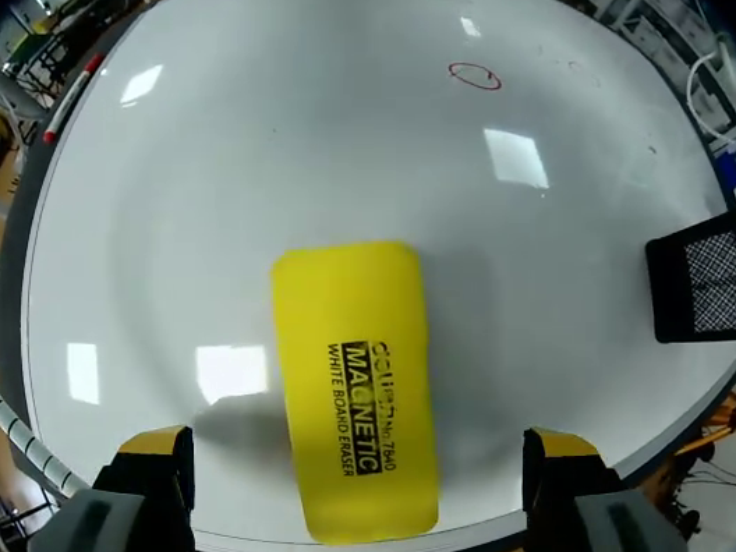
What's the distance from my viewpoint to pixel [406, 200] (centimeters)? 13.0 cm
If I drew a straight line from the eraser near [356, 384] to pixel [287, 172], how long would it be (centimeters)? 10.0 cm
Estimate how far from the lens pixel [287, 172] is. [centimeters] 13.1 cm
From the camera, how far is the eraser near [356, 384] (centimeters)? 8.7 cm
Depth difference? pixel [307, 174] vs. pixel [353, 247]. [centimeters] 3.4 cm
